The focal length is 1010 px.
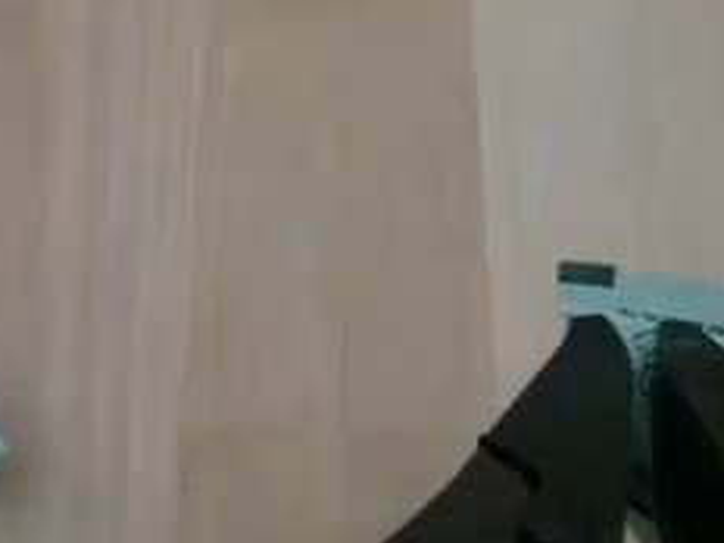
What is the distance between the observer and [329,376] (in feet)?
0.52

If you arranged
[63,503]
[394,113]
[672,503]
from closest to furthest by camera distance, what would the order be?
[672,503]
[63,503]
[394,113]

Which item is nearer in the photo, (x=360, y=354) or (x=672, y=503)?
(x=672, y=503)

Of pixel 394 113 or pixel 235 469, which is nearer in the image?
pixel 235 469

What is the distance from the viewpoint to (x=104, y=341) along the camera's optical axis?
16.1cm

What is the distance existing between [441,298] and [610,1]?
0.07 m

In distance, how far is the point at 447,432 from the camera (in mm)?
155

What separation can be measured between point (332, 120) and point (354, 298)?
32mm

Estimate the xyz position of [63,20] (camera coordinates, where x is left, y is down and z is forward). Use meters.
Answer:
(0.050, -0.043, 0.181)

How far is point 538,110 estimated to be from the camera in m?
0.17

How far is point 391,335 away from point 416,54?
0.169 feet

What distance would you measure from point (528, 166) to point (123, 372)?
0.07 meters

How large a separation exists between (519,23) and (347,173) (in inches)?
1.70

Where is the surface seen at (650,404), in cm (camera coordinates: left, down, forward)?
(-2.6, 1.2, 9.0)

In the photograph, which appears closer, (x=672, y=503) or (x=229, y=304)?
(x=672, y=503)

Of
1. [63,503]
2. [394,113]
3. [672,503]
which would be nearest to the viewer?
[672,503]

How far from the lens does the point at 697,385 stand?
0.281 feet

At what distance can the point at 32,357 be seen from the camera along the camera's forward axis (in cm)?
16.0

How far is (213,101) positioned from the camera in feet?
0.57

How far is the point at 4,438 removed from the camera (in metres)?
0.16

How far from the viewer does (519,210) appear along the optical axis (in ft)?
0.55

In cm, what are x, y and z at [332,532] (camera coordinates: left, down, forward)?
(0.3, 3.7, 15.0)
